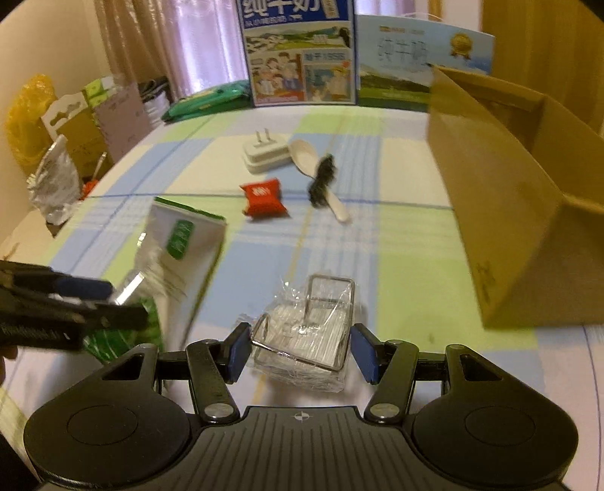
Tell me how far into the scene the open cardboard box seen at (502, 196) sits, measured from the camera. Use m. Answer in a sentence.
Relative to the camera, the open cardboard box seen at (502, 196) sits at a depth of 0.164 m.

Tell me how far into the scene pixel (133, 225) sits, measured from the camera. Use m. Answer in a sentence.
Relative to the camera, pixel (133, 225) sits at a depth of 0.326 m.

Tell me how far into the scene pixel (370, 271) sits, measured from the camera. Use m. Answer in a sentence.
Relative to the camera, pixel (370, 271) sits at a depth of 0.244 m.

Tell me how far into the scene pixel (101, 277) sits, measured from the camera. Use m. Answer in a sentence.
Relative to the camera, pixel (101, 277) sits at a depth of 0.268 m.

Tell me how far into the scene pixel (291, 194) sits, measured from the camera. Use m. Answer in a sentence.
Relative to the camera, pixel (291, 194) sits at a depth of 0.327 m.

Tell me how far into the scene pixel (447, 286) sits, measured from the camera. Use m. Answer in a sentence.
Relative to the camera, pixel (447, 286) sits at a depth of 0.223 m.

